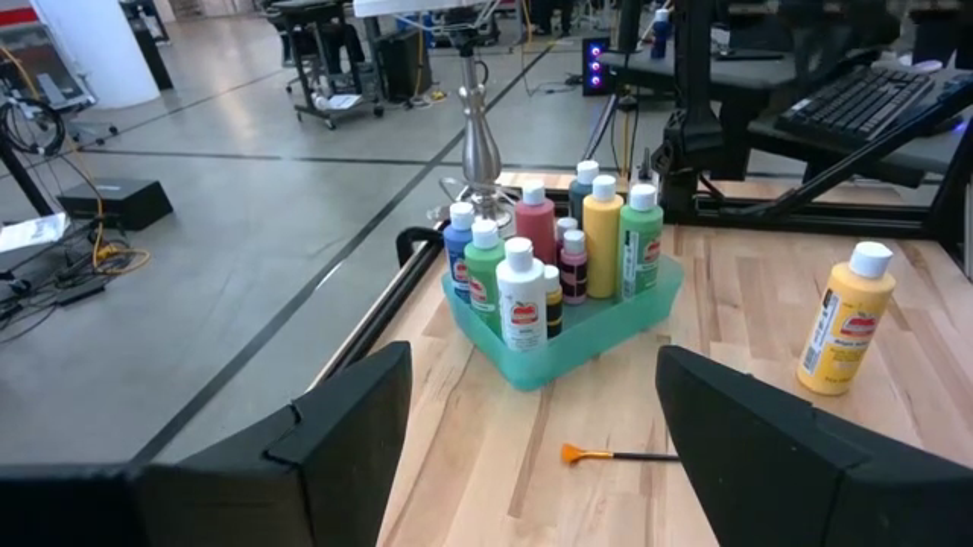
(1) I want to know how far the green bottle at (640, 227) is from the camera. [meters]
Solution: 0.520 m
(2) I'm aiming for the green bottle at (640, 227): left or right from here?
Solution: right
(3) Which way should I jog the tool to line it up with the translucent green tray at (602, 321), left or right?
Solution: right
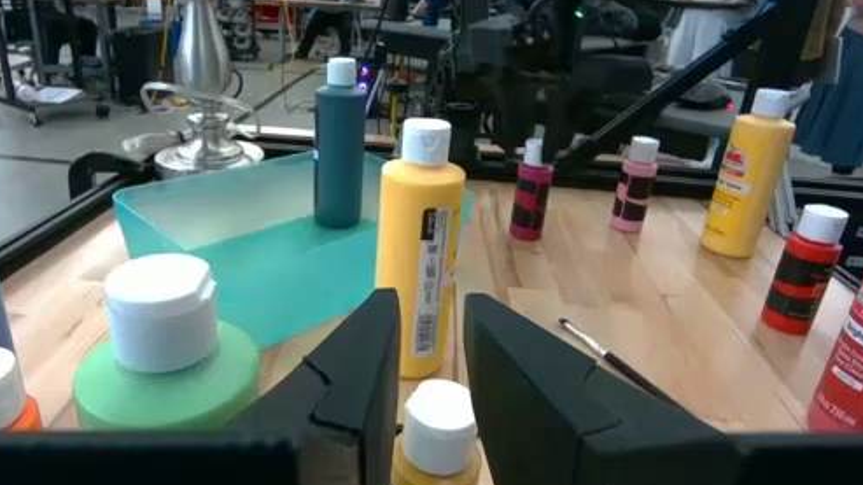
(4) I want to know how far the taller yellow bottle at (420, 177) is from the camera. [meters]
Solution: 0.320 m
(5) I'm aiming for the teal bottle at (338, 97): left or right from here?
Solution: left
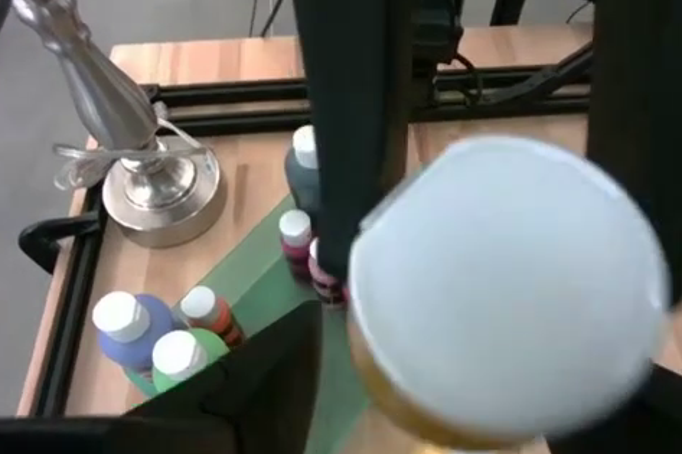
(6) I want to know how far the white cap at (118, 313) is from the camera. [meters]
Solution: 0.292 m
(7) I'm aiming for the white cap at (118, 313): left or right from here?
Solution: left
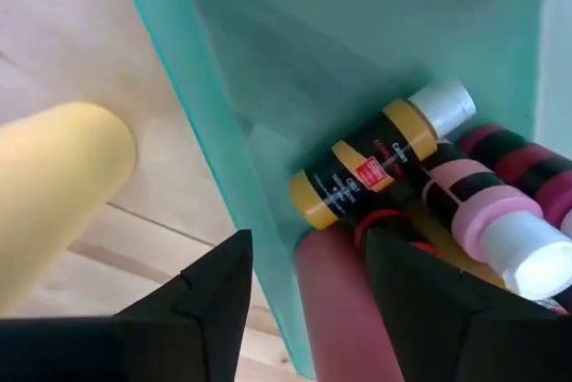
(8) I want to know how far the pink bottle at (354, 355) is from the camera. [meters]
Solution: 0.141 m
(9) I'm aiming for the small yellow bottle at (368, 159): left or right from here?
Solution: right
